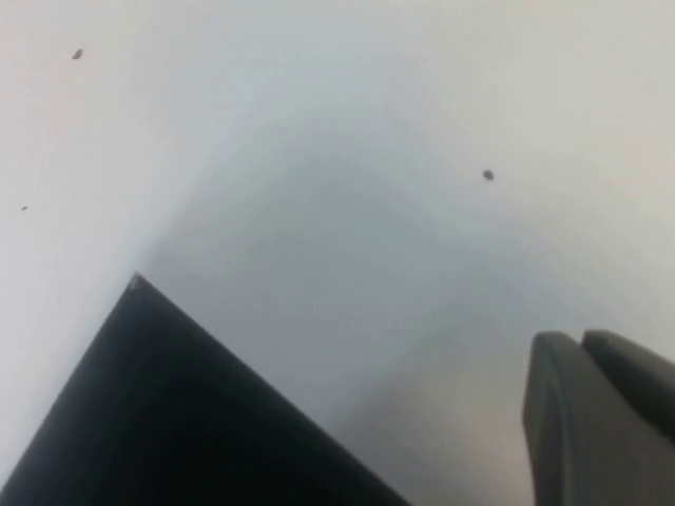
Operator: What's the distance from my viewpoint to point (x=560, y=188)?
Robot: Approx. 19.0 centimetres.
Operator: Between point (x=494, y=459) and point (x=50, y=323), which is nearer the lens?
Robot: Point (x=494, y=459).
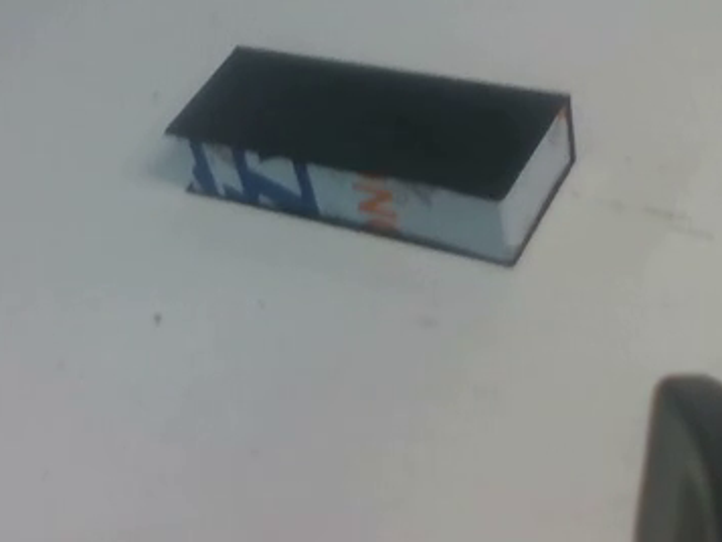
Operator: What's the distance from my viewpoint to point (x=565, y=429)?
Robot: Approx. 44.5 centimetres.
Operator: Between point (x=172, y=518) and point (x=646, y=100), which is nearer the lens?
Robot: Point (x=172, y=518).
